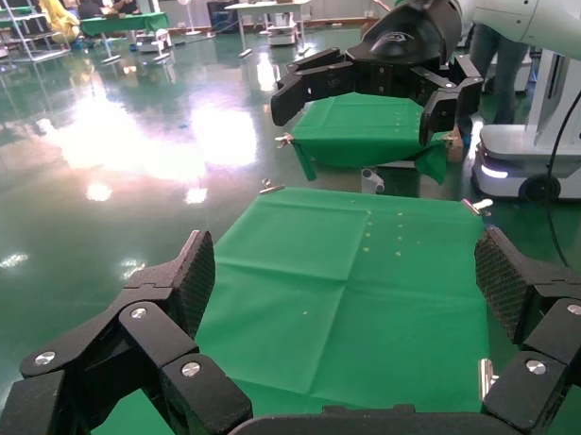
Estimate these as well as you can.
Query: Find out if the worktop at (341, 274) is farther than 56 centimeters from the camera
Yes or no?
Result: yes
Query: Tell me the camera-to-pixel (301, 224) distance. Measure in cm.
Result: 103 centimeters
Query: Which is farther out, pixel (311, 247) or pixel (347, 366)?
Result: pixel (311, 247)
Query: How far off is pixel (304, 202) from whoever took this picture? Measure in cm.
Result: 113 centimeters
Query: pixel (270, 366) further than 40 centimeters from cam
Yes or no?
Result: yes
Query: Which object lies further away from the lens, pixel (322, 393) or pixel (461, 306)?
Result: pixel (461, 306)
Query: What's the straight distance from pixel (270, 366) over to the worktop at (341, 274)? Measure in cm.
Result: 27 centimeters
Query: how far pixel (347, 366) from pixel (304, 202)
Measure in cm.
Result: 54 centimeters
